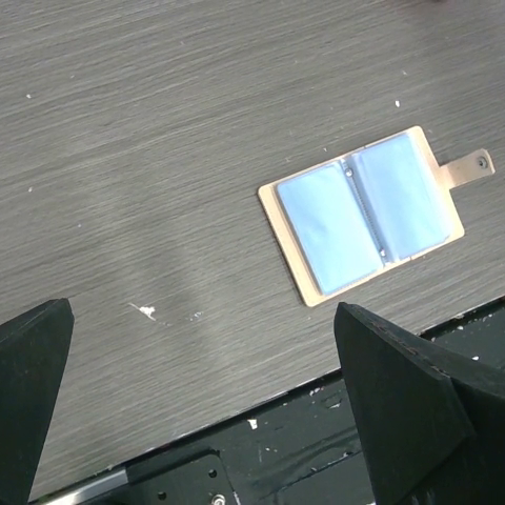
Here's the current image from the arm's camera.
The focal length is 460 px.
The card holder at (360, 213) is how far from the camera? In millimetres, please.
372 millimetres
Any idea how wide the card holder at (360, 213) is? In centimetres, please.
10.0 centimetres
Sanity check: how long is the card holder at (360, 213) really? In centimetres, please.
17.6 centimetres
